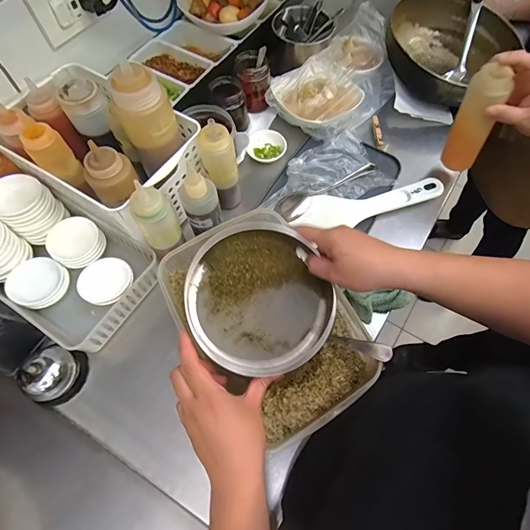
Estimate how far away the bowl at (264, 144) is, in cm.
66.0
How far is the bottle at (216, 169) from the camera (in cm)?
54.5
